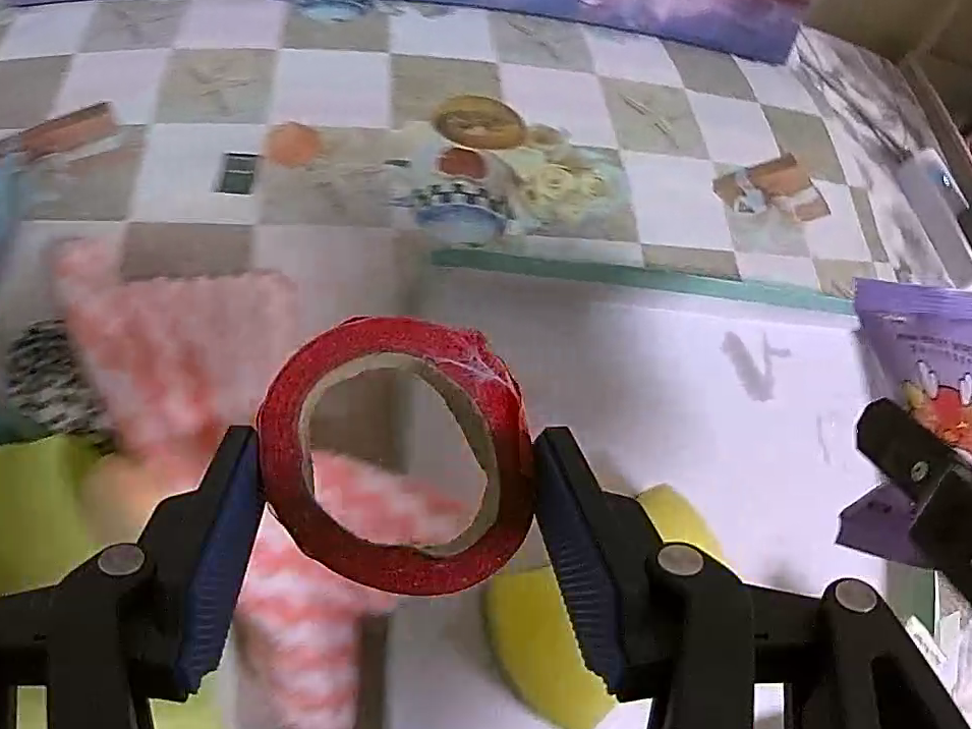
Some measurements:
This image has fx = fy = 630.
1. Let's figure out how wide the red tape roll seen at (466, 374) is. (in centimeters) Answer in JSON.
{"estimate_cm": 5.3}
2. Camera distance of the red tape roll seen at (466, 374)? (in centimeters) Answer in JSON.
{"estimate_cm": 12.1}
